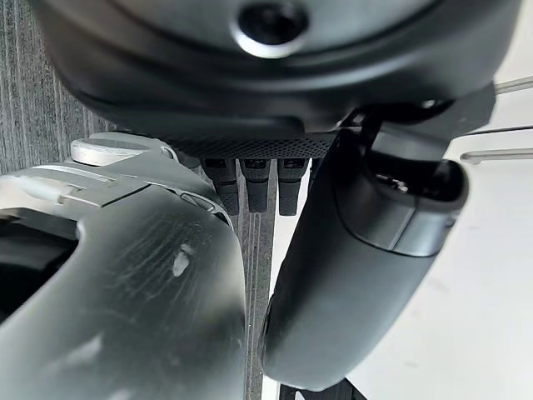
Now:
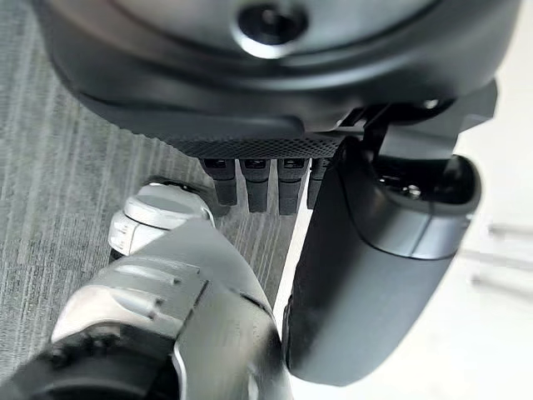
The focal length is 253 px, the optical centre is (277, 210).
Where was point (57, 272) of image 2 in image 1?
hidden
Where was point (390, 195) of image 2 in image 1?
on the gripper
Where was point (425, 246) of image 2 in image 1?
moved
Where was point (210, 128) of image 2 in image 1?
on the gripper
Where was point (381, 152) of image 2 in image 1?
on the gripper
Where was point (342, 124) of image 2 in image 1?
on the gripper
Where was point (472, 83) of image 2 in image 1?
on the gripper
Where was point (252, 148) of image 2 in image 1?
on the gripper
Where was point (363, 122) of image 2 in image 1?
on the gripper
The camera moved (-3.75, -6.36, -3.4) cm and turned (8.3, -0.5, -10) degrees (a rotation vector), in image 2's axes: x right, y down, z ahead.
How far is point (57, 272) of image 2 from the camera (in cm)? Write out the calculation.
Same point in image 1: hidden, so can't triangulate
Depth by eye ≈ 53.2 cm
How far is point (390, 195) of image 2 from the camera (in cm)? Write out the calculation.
Same point in image 1: it moves with the camera, so can't triangulate
Depth by eye ≈ 5.1 cm
